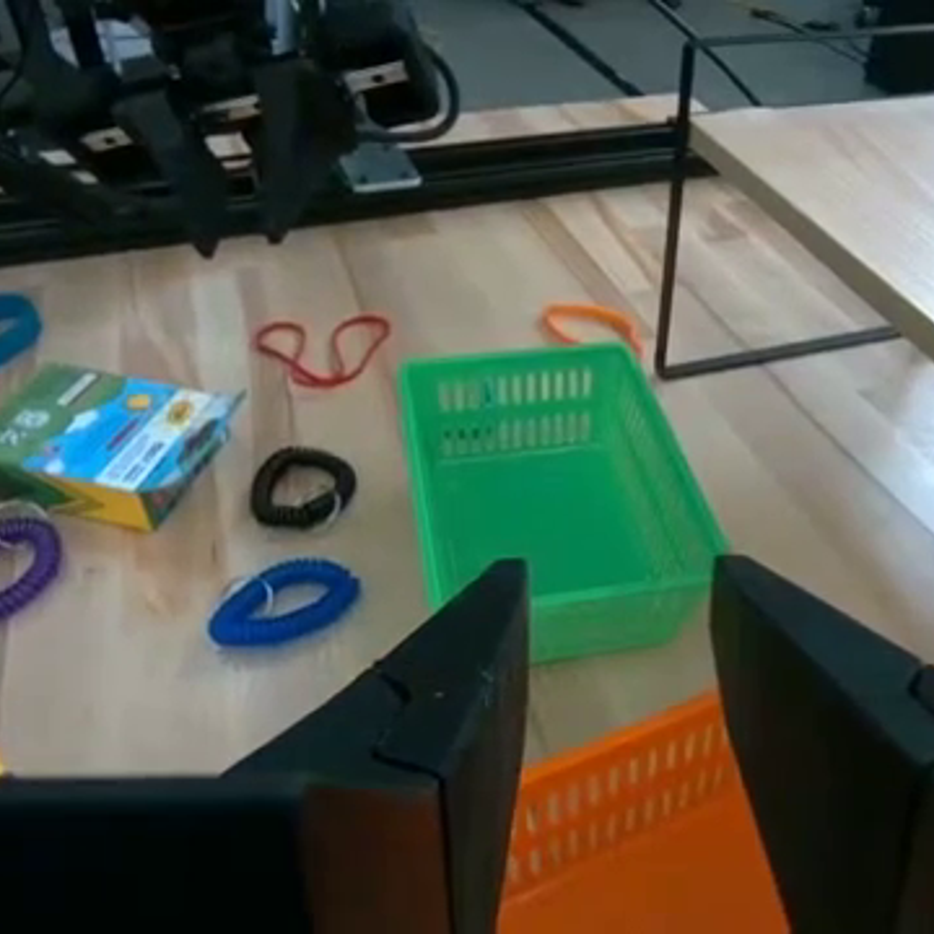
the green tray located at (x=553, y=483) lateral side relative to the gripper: Left
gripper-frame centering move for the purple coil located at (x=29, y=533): 248 millimetres to the left, 106 millimetres down
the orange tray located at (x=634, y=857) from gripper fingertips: 207 millimetres
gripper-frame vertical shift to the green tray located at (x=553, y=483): 102 millimetres down
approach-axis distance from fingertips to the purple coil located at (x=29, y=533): 244 millimetres
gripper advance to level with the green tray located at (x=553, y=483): 294 millimetres
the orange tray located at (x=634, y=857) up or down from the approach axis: Down
